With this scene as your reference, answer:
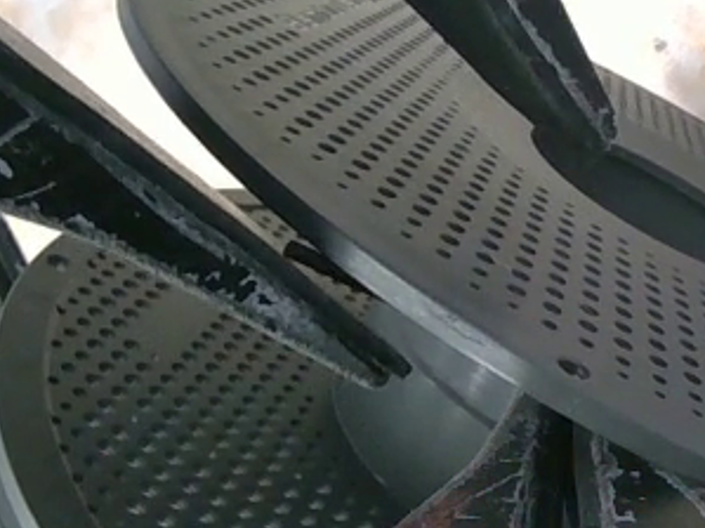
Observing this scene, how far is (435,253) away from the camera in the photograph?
110 mm

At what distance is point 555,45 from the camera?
0.111 meters

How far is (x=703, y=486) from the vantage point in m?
0.097

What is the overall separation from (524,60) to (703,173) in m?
0.092

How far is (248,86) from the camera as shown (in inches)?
4.97

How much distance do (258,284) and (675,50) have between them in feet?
0.720

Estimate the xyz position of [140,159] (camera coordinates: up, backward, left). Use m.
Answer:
(0.009, -0.096, 0.018)

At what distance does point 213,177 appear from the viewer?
42.7 centimetres

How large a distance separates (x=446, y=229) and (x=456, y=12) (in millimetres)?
24

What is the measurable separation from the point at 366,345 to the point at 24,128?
44mm

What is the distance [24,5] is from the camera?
50.7 centimetres

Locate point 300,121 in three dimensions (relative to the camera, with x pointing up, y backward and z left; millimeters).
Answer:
(17, -125, 5)

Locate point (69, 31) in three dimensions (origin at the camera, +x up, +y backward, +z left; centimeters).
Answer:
(10.2, -48.5, 11.9)

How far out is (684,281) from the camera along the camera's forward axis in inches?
5.15

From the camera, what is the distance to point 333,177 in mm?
116

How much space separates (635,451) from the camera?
3.87 inches
